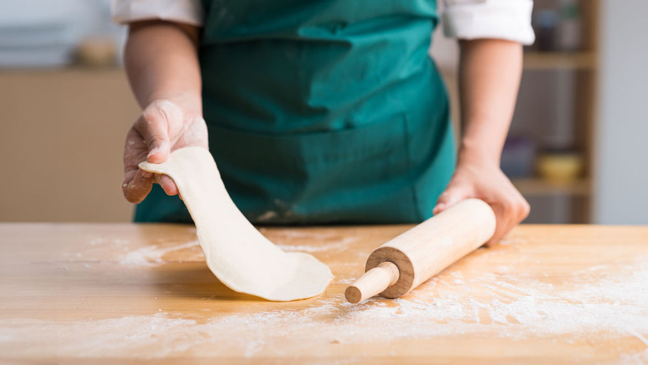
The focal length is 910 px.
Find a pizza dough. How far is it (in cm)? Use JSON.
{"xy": [238, 235], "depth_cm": 110.2}
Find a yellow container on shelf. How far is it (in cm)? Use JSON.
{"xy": [560, 166], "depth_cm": 264.8}
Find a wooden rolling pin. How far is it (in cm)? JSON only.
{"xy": [424, 251], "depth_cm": 107.5}
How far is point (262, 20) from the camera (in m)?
1.352
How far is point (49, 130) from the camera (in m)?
2.574
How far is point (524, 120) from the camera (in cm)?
295.2
